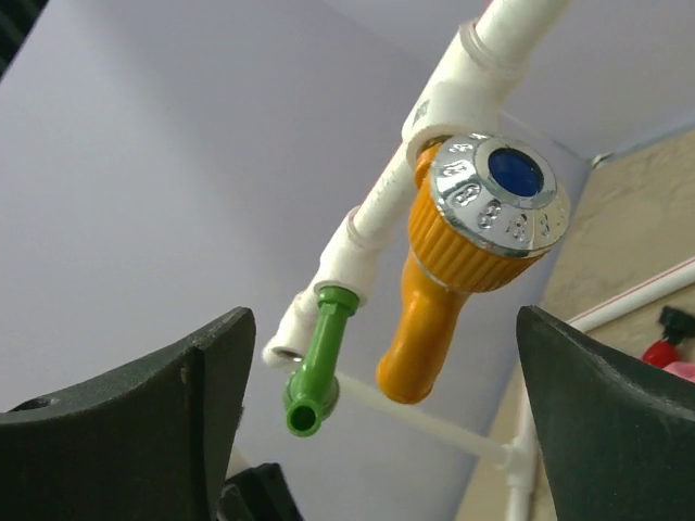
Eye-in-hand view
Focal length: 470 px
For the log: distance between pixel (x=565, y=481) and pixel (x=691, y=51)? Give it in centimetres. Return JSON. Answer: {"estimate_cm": 65.4}
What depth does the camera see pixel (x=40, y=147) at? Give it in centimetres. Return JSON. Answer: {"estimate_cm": 71.4}
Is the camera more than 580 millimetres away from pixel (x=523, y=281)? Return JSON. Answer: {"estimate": true}
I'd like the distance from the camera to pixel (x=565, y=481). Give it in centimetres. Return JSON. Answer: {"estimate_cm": 10.5}
